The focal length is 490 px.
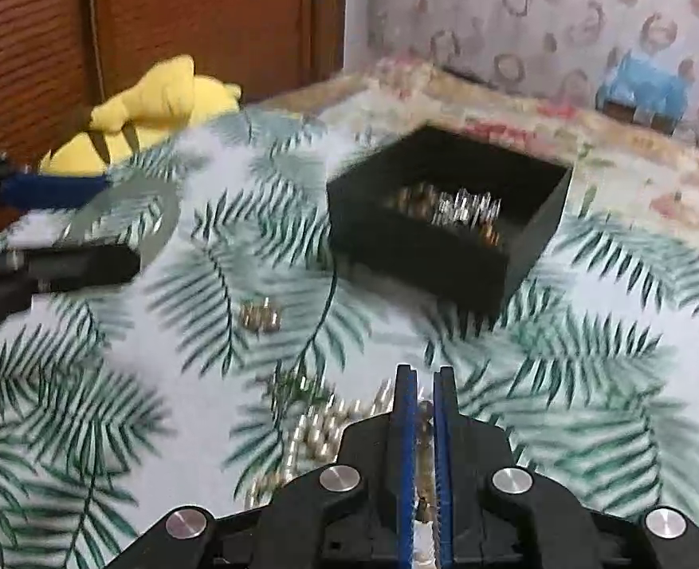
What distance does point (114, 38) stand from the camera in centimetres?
88.5

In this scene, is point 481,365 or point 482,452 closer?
point 482,452

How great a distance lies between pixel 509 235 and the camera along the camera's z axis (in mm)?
353

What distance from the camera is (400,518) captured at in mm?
71

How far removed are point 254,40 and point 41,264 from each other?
129.2 centimetres

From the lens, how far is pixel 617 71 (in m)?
1.71

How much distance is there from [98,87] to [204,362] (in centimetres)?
95.3

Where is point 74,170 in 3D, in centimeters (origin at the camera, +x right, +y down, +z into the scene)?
(-43.9, -17.0, 67.4)

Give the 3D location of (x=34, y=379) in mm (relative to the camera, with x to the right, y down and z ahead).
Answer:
(-203, 61, 263)

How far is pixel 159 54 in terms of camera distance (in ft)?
3.30

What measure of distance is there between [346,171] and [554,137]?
107.0 centimetres

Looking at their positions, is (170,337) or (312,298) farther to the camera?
(312,298)

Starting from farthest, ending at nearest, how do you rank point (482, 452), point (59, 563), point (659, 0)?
point (659, 0)
point (59, 563)
point (482, 452)

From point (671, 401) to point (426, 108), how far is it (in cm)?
123.3

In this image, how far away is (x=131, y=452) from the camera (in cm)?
23.0

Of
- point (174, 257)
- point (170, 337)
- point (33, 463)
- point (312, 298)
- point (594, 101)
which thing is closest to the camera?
point (33, 463)

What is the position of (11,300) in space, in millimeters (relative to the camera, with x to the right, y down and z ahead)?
(-111, 6, 133)

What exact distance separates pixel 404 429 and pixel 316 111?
118.6cm

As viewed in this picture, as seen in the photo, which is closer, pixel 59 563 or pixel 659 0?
pixel 59 563

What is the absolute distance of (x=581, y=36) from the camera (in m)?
1.73

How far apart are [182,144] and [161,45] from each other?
27.42 inches

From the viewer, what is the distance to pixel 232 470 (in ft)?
0.73

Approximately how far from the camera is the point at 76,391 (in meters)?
0.26
